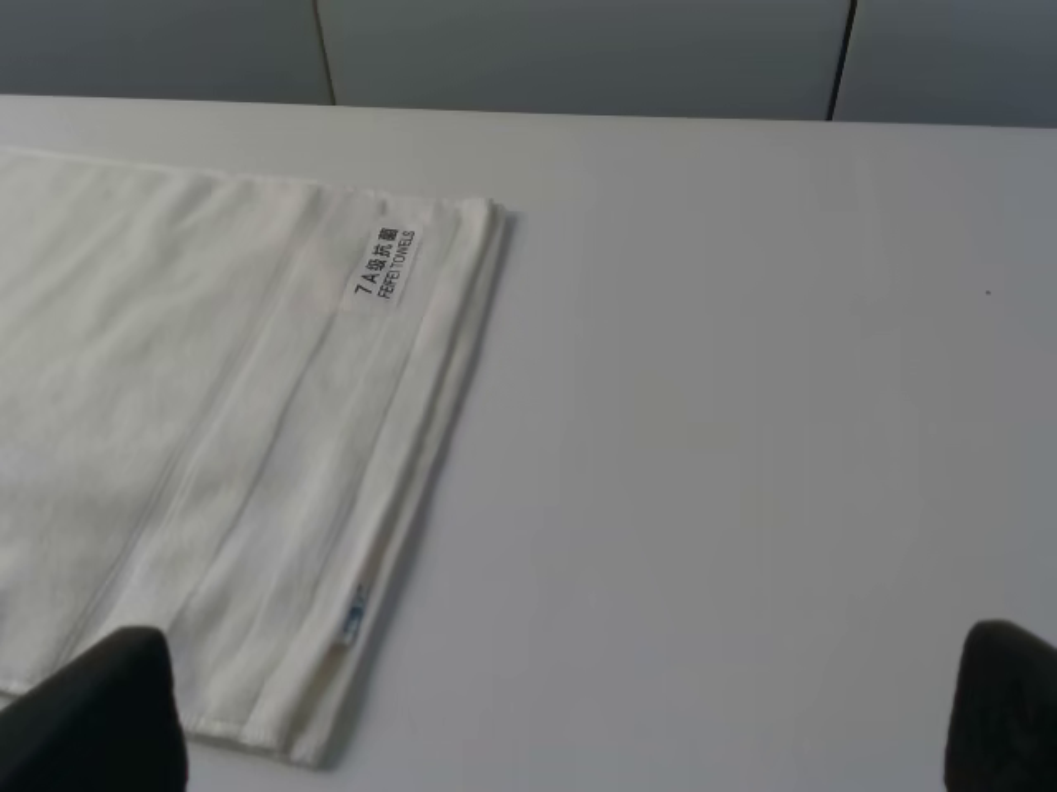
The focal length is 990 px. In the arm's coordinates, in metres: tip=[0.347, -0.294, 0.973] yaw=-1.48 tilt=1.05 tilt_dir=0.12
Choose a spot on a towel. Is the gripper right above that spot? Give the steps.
Towel: at (236, 350)
Going straight down, the gripper lands: below the picture
Error right in the picture ≈ -0.165 m
Error up in the picture ≈ 0.284 m
Picture right, in the arm's axes = (cos(yaw), sin(yaw)) = (cos(-1.48), sin(-1.48)) = (0.091, -0.996)
Picture up, in the arm's axes = (-sin(yaw), cos(yaw)) = (0.996, 0.091)
Move = error right × picture right + error up × picture up = -0.165 × (0.091, -0.996) + 0.284 × (0.996, 0.091) = (0.268, 0.190) m
Target = tip + move = (0.347, -0.294) + (0.268, 0.190) = (0.615, -0.104) m
Distance to move = √(0.268² + 0.190²) = 0.329 m
Lined up (within 0.02 m)? 0.329 ≥ 0.02, so no
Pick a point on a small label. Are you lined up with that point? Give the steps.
Small label: at (380, 279)
Going straight down, the gripper lands: below the picture
Error right in the picture ≈ -0.097 m
Error up in the picture ≈ 0.335 m
Picture right, in the arm's axes = (cos(yaw), sin(yaw)) = (cos(-1.48), sin(-1.48)) = (0.091, -0.996)
Picture up, in the arm's axes = (-sin(yaw), cos(yaw)) = (0.996, 0.091)
Move = error right × picture right + error up × picture up = -0.097 × (0.091, -0.996) + 0.335 × (0.996, 0.091) = (0.325, 0.127) m
Target = tip + move = (0.347, -0.294) + (0.325, 0.127) = (0.672, -0.167) m
Distance to move = √(0.325² + 0.127²) = 0.349 m
Lined up (within 0.02 m)? 0.349 ≥ 0.02, so no
